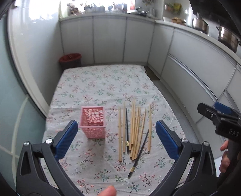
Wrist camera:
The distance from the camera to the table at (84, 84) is 51 cm.
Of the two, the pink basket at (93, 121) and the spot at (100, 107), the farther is the pink basket at (93, 121).
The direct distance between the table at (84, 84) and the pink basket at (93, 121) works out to 25 cm.
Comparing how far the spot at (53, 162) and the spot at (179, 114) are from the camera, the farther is the spot at (179, 114).
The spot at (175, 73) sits 81 cm from the camera.
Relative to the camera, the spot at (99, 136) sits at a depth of 29 cm.
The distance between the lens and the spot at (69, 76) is 55 cm.
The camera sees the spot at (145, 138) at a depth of 31 cm.
